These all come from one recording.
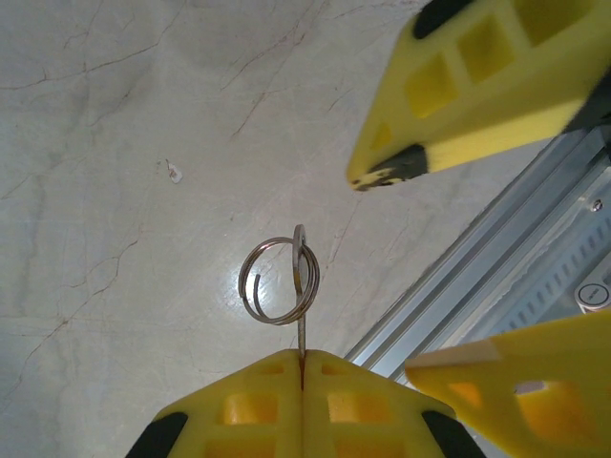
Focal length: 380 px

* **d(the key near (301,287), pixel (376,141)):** 4 cm.
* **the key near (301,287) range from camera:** 9 cm.
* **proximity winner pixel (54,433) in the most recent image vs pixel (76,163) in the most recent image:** Pixel (76,163) in the most recent image.
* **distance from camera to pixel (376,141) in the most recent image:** 9 cm.
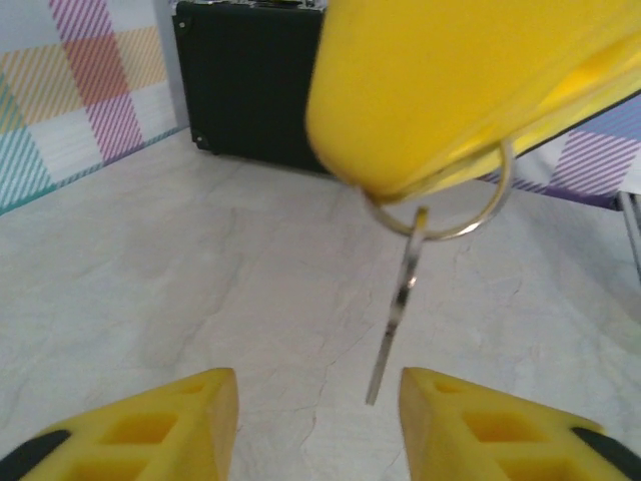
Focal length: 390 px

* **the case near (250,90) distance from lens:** 53 cm.
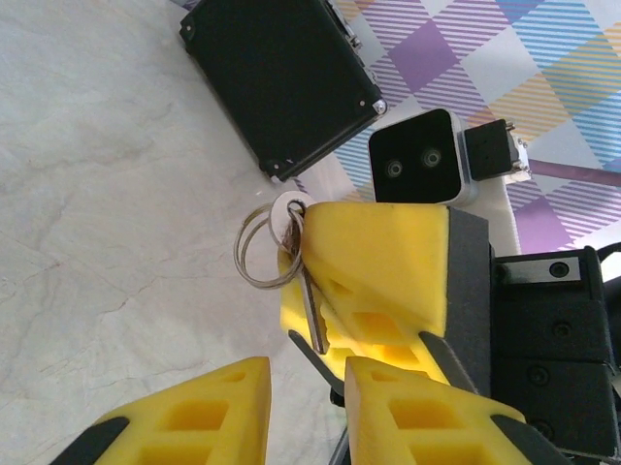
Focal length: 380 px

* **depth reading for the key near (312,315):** 10 cm.
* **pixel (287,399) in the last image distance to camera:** 39 cm.
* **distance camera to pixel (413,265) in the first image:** 25 cm.
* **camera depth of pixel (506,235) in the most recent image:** 16 cm.
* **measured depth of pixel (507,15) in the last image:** 59 cm.
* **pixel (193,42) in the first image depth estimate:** 16 cm.
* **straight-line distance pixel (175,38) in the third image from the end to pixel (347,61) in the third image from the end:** 8 cm.
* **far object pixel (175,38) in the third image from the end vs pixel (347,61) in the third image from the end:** Pixel (347,61) in the third image from the end.
